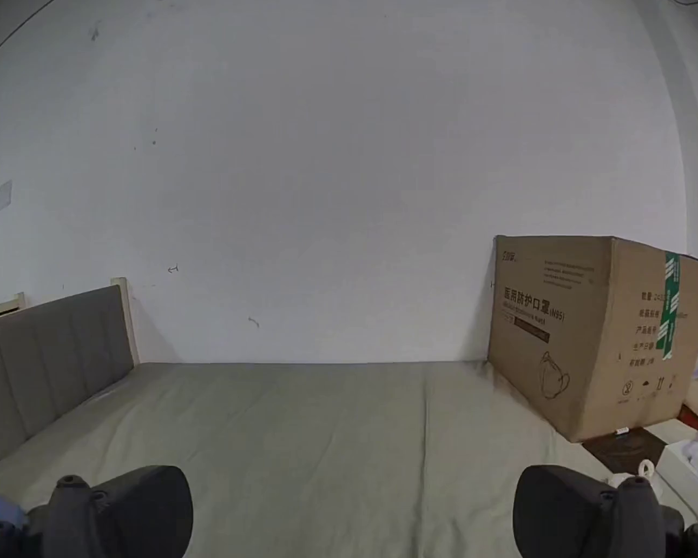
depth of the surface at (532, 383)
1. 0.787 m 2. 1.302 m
1. 0.787 m

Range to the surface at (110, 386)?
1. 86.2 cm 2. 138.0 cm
1. 86.2 cm

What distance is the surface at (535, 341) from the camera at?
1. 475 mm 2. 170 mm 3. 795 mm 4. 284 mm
3. 795 mm

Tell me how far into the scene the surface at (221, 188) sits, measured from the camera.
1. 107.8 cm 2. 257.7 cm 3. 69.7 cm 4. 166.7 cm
1. 107.8 cm

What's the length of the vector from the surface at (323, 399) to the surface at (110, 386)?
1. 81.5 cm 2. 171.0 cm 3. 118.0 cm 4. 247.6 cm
1. 81.5 cm

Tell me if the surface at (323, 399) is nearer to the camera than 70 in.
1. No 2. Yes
2. Yes

